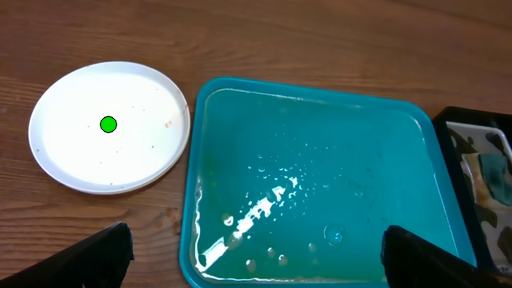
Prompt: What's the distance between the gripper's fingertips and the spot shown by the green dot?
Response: 33.0 cm

